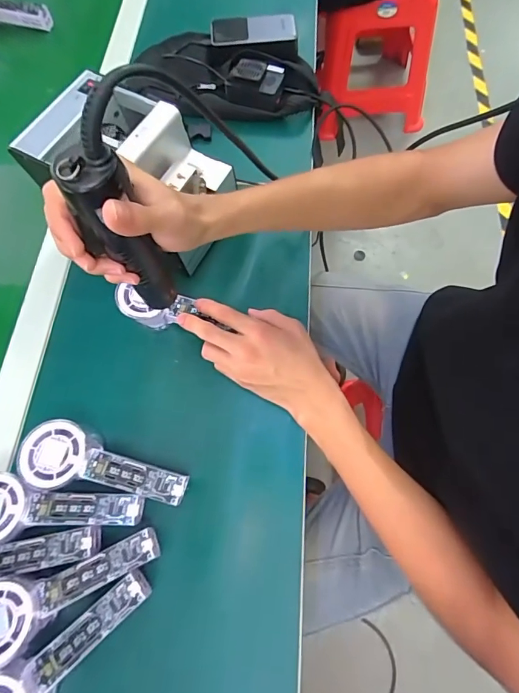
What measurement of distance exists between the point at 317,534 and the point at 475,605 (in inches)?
11.06

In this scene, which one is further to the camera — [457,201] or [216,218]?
[457,201]

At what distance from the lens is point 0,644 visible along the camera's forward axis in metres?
0.403

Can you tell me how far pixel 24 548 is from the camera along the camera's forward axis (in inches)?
17.15

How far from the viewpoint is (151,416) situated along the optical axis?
0.487 m

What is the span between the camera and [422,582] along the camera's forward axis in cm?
40.1

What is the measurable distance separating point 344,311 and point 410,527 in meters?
0.374

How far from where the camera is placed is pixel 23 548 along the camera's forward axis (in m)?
0.436

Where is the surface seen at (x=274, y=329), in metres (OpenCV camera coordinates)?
(0.018, -0.022, 0.445)

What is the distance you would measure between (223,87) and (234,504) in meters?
0.563

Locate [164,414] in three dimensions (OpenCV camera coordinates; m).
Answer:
(-0.097, 0.065, 0.489)

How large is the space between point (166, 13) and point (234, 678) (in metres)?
1.478

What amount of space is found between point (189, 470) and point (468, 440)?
280 millimetres

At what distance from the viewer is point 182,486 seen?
0.439 meters

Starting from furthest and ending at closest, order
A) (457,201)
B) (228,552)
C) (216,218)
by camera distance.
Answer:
(228,552) → (457,201) → (216,218)

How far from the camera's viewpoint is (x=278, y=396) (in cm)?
45.3

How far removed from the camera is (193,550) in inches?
18.56

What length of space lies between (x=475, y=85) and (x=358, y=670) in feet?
6.649

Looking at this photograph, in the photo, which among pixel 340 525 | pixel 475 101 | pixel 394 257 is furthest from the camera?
pixel 475 101

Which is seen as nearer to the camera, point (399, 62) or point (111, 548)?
point (111, 548)

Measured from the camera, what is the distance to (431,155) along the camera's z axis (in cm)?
36.0

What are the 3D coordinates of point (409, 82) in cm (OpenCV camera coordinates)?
(52.5, -92.6, 129.7)
